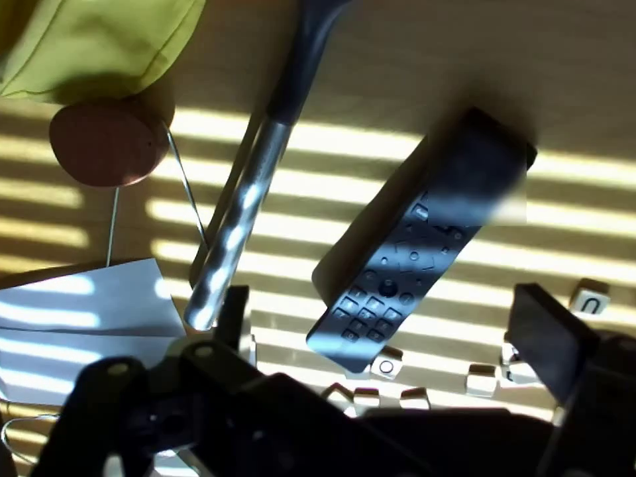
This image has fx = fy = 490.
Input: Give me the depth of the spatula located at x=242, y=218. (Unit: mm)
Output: 298 millimeters
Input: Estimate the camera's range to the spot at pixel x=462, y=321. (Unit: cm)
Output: 33.6 centimeters
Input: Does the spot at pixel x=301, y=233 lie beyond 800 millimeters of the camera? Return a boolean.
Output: false
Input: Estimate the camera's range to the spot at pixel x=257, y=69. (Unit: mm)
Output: 280 millimeters
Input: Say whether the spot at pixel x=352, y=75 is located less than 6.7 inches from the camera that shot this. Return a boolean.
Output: false
